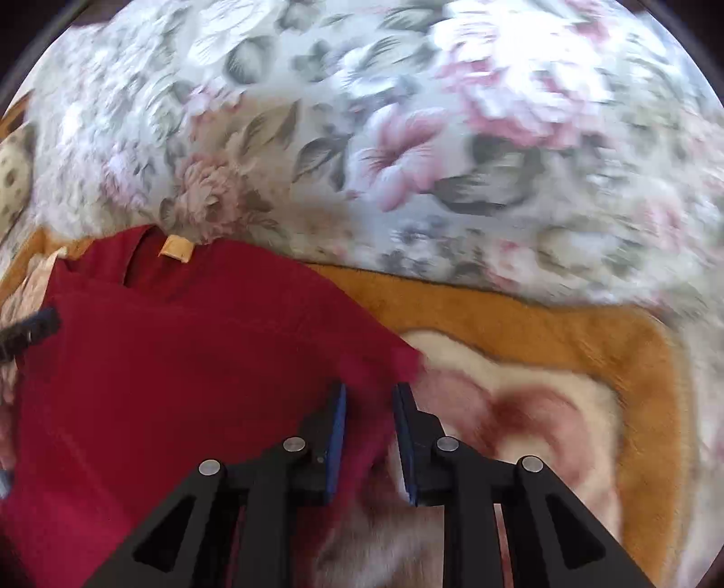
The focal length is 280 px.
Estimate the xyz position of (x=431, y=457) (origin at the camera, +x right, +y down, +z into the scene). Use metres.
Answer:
(0.020, 0.041, 0.075)

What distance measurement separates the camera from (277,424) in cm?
11.4

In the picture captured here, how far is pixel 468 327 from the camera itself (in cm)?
16.4

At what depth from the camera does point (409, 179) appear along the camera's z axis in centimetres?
15.4

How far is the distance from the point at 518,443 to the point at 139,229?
35.2 centimetres

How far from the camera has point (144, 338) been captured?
0.132 m

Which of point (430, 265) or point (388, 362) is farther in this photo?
point (430, 265)

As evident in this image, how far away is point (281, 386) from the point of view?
4.92 inches

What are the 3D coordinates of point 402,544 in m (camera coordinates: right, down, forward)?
(0.017, 0.097, 0.092)

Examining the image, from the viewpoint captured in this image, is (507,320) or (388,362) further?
(507,320)

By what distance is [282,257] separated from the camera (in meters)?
0.183

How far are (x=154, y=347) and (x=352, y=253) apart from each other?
14.8cm

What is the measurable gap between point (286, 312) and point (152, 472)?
11.7cm

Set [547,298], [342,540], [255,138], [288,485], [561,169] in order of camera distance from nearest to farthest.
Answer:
1. [288,485]
2. [342,540]
3. [561,169]
4. [255,138]
5. [547,298]

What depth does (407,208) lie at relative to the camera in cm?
16.6

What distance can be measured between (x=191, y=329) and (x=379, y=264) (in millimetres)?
133

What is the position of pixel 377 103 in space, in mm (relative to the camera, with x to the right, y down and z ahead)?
(8, -130, 131)

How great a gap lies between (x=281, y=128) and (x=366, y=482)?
0.210 meters

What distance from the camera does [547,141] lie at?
0.115 metres

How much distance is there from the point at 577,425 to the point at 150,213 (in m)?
0.392

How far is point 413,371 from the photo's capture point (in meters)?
0.138

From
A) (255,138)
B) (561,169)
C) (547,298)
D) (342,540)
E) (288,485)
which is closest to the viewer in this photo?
(288,485)

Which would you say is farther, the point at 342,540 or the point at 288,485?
the point at 342,540
